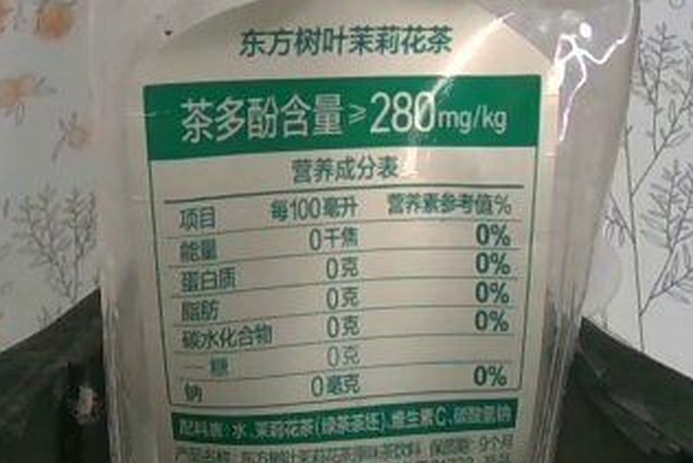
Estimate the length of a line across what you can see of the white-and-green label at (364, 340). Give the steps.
Actual size ≈ 4.3 cm
Opposite edges: (148, 340), (540, 340)
Size in the image = 540 − 148 = 392 px
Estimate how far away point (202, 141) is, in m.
0.082
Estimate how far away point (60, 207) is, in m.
0.362
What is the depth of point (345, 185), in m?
0.086
